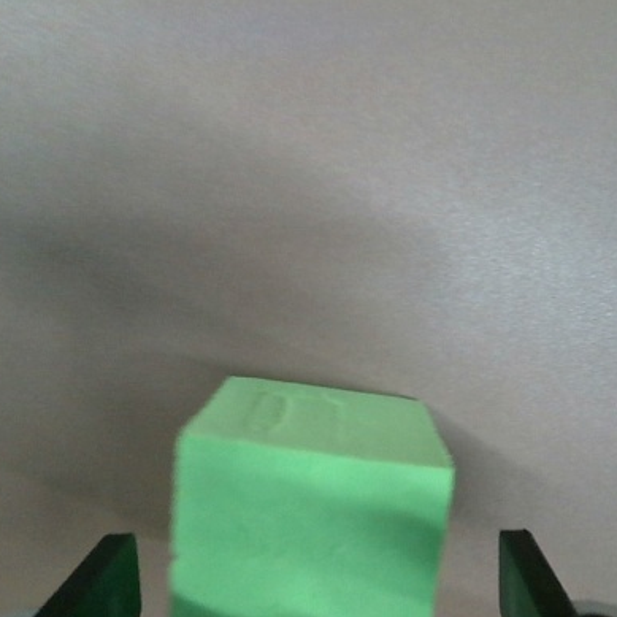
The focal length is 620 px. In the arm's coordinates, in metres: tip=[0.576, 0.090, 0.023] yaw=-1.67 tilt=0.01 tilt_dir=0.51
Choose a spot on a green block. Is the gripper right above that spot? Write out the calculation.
Green block: pixel (313, 492)
Where the gripper would land: (320, 539)
Error right in the image: about 0.001 m
Error up in the image: about 0.026 m
Image right, in the arm's axes = (cos(yaw), sin(yaw)) = (cos(-1.67), sin(-1.67)) = (-0.099, -0.995)
Image up, in the arm's axes = (-sin(yaw), cos(yaw)) = (0.995, -0.099)
Move = error right * image right + error up * image up = 0.001 * (-0.099, -0.995) + 0.026 * (0.995, -0.099) = (0.026, -0.004) m
New position = tip + move = (0.576, 0.090) + (0.026, -0.004) = (0.602, 0.086) m
Distance to move = sqrt(0.026^2 + (-0.004)^2) = 0.026 m
Lined up (within 0.02 m)? 0.026 >= 0.02, so no
